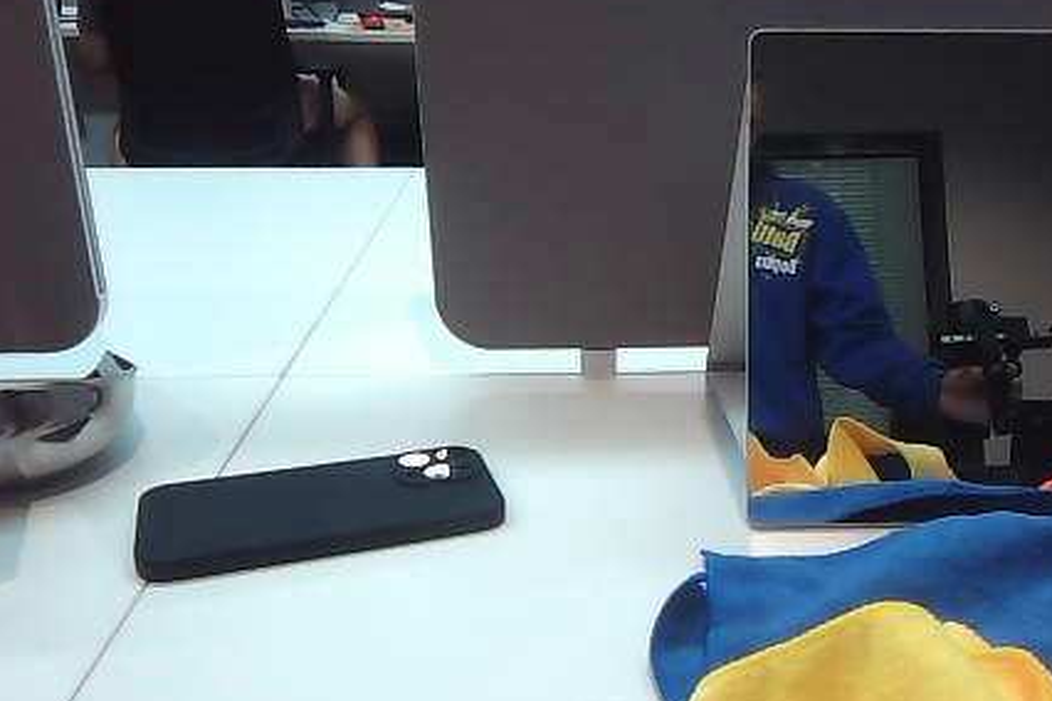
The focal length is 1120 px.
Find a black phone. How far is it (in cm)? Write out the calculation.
Location: (282, 517)
Endpoints: (136, 537), (495, 484)
Span in the image = sqrt((495 - 136)**2 + (537 - 484)**2) = 363 px
Actual span ~ 15.9 cm
Distance = focal length * actual span / span in the image = 1120 * 15.9 / 363 = 49.1 cm
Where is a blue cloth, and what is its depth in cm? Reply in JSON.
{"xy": [1028, 578], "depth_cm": 47.4}
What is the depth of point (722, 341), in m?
0.69
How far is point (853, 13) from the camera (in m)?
0.64
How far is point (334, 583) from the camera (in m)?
0.48
